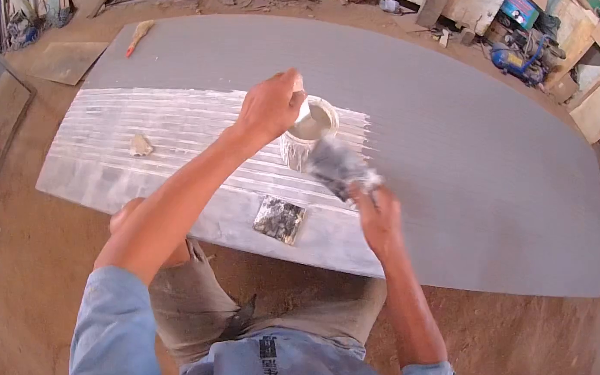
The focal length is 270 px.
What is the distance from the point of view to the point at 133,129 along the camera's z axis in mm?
582

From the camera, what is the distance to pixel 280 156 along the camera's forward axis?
575mm

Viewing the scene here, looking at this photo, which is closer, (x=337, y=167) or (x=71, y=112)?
(x=337, y=167)

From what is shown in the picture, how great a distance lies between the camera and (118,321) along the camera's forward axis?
0.178 metres

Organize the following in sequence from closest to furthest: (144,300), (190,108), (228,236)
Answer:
(144,300) < (228,236) < (190,108)

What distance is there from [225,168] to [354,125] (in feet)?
1.267

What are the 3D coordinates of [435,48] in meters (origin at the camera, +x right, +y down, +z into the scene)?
(0.765, -0.780, 1.189)

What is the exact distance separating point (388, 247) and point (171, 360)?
0.472 metres

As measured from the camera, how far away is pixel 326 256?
0.521 meters

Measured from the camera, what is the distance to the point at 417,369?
31.3cm

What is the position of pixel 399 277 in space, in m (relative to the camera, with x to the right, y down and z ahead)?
(0.142, 0.123, 0.340)

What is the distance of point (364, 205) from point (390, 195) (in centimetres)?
4.2

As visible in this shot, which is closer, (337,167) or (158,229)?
(158,229)

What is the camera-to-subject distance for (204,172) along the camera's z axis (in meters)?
0.310

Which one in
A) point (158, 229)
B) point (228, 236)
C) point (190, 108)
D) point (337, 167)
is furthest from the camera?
point (190, 108)

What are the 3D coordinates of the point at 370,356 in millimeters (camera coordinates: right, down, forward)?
(250, 554, 736)

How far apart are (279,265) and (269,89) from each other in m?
0.570

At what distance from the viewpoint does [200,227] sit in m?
0.515

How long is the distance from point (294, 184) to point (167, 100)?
412 millimetres

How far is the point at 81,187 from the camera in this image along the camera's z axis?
1.773 ft

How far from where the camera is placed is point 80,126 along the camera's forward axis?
0.591 meters

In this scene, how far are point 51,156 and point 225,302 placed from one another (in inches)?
28.65

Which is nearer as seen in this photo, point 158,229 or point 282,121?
point 158,229
